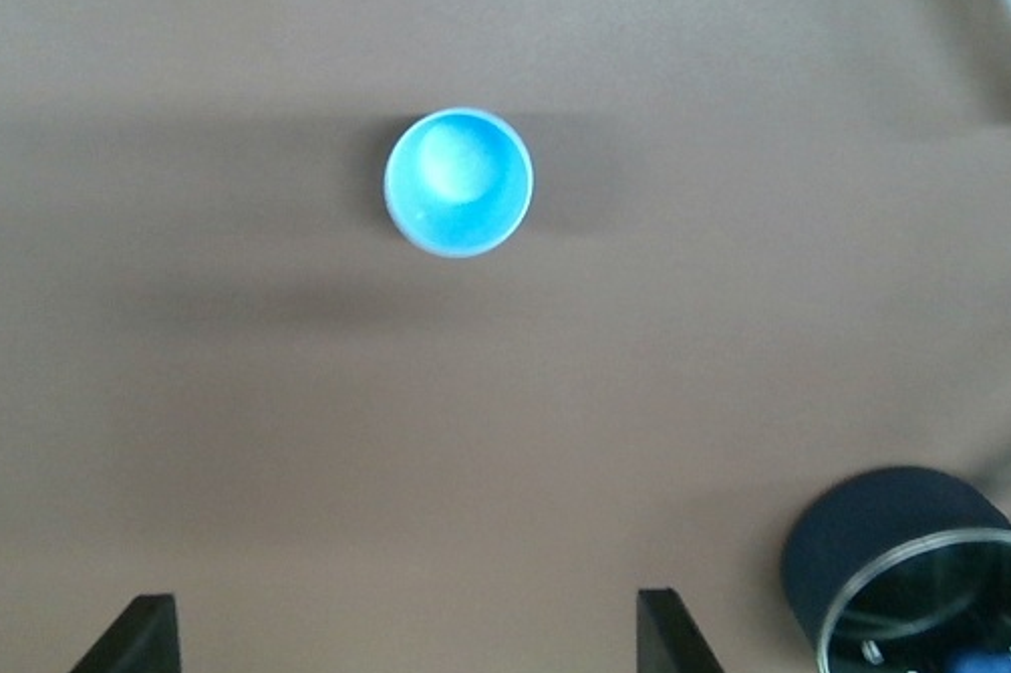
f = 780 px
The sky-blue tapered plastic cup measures 8.5 cm across.
